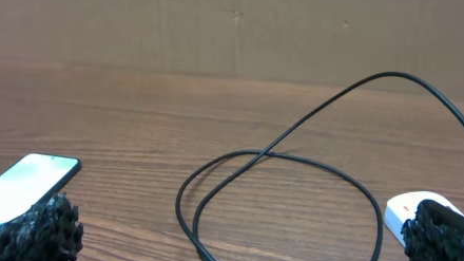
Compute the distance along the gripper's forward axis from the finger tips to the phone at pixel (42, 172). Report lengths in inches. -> I'd say 9.5in.
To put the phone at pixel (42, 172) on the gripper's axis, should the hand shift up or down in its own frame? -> It's down in the gripper's frame.
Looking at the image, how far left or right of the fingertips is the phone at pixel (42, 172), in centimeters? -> 23.7cm to the left, approximately.
